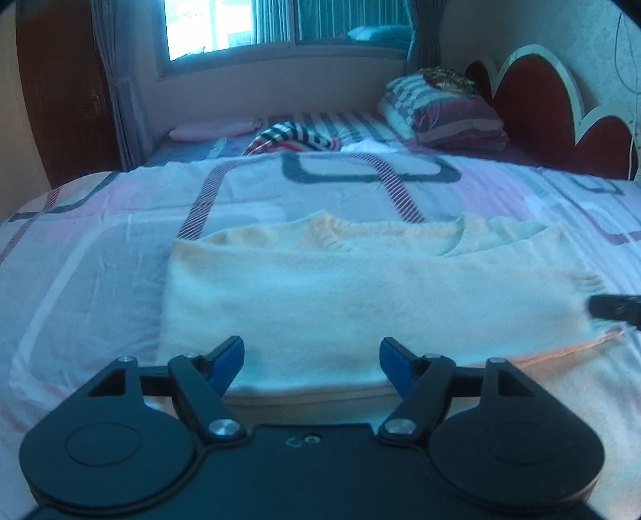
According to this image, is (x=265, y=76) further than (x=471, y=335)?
Yes

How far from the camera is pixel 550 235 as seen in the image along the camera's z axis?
0.877ft

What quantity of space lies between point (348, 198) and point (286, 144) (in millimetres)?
592

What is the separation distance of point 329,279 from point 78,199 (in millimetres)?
443

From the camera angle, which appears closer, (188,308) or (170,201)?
(188,308)

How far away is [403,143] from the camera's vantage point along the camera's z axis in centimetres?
124.5

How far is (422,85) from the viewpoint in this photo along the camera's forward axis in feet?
4.114

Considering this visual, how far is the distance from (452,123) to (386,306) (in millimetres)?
1302

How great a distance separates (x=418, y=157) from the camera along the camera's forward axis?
1.412ft

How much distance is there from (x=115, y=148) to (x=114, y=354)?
2.102 metres

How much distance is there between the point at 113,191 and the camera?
14.97 inches

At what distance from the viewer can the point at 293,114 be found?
1690 millimetres

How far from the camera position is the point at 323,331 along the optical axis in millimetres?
192

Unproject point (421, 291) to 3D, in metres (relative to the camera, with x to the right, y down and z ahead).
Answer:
(0.082, 0.015, 0.218)

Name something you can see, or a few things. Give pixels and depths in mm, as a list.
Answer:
- cream sweater [361, 296]: 215 mm

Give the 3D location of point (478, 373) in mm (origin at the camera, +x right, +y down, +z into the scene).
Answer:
(57, 35, 88)

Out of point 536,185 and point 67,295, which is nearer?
point 67,295

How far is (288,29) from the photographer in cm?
139.6
